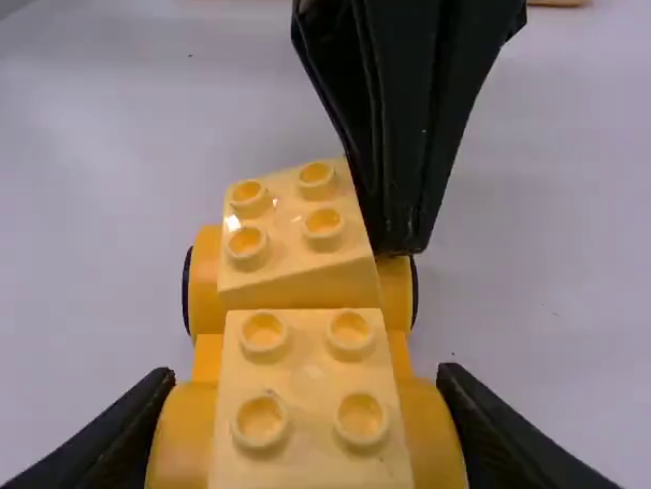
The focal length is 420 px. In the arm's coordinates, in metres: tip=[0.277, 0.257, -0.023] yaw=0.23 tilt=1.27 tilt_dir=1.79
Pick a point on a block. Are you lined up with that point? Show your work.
Block: at (308, 416)
Spot straight below the gripper: (311, 390)
Gap right in the image ~ 0.000 m
Gap up in the image ~ -0.015 m
Image right, in the arm's axes = (cos(yaw), sin(yaw)) = (cos(0.23), sin(0.23)) = (0.974, 0.228)
Image up, in the arm's axes = (-sin(yaw), cos(yaw)) = (-0.228, 0.974)
Move = gap right * image right + gap up * image up = 0.000 * (0.974, 0.228) + (-0.015) * (-0.228, 0.974) = (0.003, -0.015) m
New position = tip + move = (0.277, 0.257) + (0.003, -0.015) = (0.280, 0.242) m
Distance to move = sqrt(0.003**2 + (-0.015)**2) = 0.015 m
Lined up (within 0.02 m)? 0.015 < 0.02, so yes
